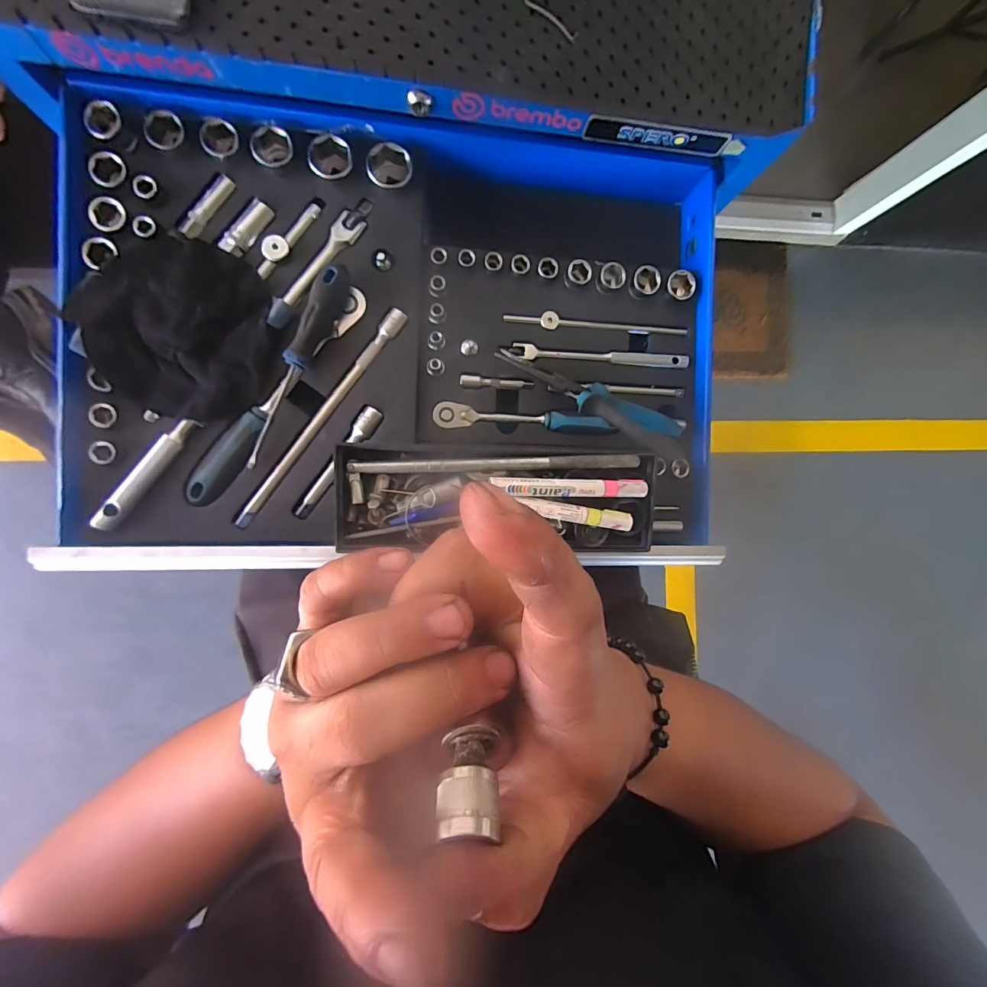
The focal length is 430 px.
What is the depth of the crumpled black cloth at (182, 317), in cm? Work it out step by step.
Edges: (60, 313), (268, 313)
Physical span: about 18.3 cm
Apparent span = 268 - 60 = 208 px
Depth = focal length * physical span / apparent span = 430 * 18.3 / 208 = 37.8 cm
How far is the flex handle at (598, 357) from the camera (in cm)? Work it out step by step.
Edges: (508, 350), (690, 364)
Physical span: about 18.8 cm
Apparent span = sqrt((690 - 508)^2 + (364 - 350)^2) = 183 px
Depth = focal length * physical span / apparent span = 430 * 18.8 / 183 = 44.2 cm
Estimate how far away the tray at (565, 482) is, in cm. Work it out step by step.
Edges: (335, 497), (652, 497)
Physical span: about 28.4 cm
Apparent span = 652 - 335 = 317 px
Depth = focal length * physical span / apparent span = 430 * 28.4 / 317 = 38.5 cm
